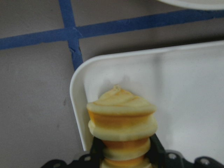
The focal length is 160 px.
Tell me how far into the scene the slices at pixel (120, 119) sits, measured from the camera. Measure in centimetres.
12.2cm
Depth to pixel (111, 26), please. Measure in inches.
5.4in
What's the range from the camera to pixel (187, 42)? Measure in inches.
5.3in
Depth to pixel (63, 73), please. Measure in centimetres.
15.4cm
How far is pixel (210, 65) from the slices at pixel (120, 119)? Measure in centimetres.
8.9cm
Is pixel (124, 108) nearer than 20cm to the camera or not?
yes
